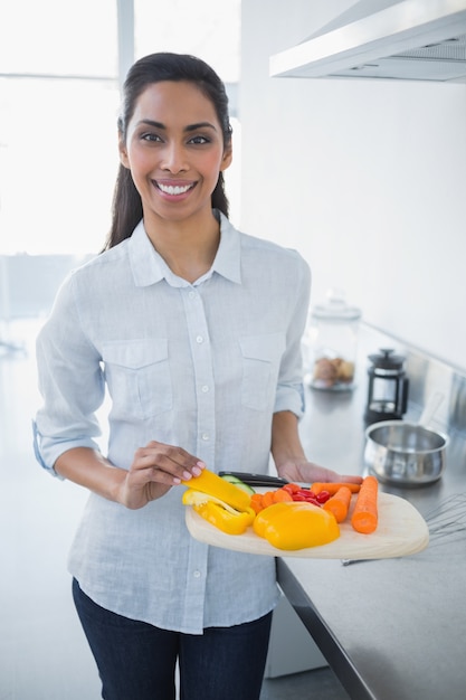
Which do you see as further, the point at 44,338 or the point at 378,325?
the point at 378,325

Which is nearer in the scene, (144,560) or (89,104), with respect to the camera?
(144,560)

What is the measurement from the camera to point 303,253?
264cm

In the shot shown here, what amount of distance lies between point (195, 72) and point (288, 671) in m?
1.45

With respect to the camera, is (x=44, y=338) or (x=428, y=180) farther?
(x=428, y=180)

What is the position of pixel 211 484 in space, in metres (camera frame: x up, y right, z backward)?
(-0.18, -0.03, -0.96)

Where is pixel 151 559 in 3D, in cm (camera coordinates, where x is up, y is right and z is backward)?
(-32, -12, -110)

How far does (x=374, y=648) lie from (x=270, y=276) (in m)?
0.55

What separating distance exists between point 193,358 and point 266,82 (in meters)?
2.11

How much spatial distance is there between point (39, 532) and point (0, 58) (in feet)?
11.6

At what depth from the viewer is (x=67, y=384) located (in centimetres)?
110

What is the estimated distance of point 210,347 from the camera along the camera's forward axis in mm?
1082

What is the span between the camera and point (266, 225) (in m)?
3.04

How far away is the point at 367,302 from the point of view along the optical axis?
6.98 ft

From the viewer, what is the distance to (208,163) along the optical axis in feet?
3.38

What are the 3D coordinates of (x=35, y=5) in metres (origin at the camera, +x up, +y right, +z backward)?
(2.18, -1.25, -4.59)

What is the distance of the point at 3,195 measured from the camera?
4.97m

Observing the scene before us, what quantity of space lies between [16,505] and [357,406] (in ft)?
4.80

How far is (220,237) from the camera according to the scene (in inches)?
45.1

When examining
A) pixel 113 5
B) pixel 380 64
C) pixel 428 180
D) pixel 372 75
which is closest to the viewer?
pixel 380 64

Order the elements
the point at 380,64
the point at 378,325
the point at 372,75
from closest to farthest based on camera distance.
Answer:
the point at 380,64
the point at 372,75
the point at 378,325

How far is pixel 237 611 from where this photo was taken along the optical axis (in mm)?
1104

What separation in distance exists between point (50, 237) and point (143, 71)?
4282mm
